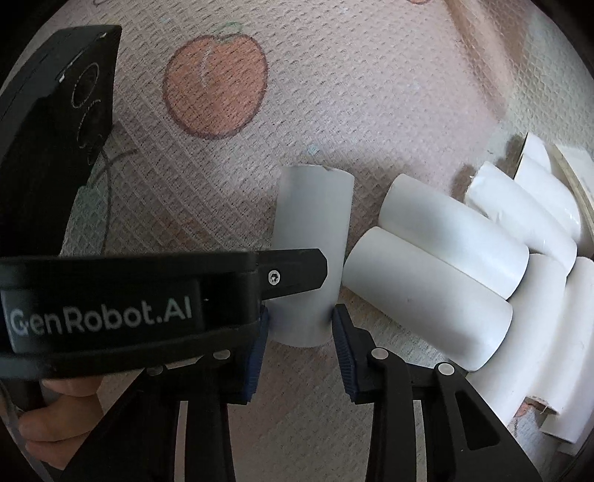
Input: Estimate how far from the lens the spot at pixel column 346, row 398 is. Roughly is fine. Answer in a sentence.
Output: The spot at pixel column 346, row 398 lies at roughly 12 cm from the camera.
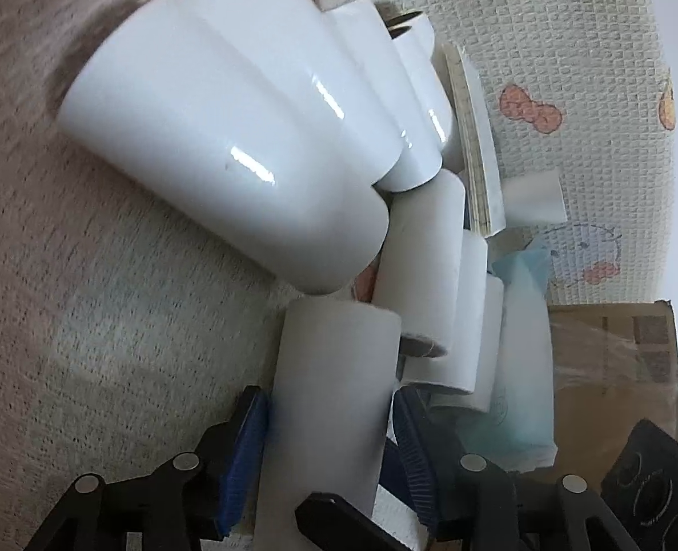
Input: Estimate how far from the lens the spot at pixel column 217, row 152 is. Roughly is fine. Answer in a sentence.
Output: The spot at pixel column 217, row 152 lies at roughly 7 cm from the camera.
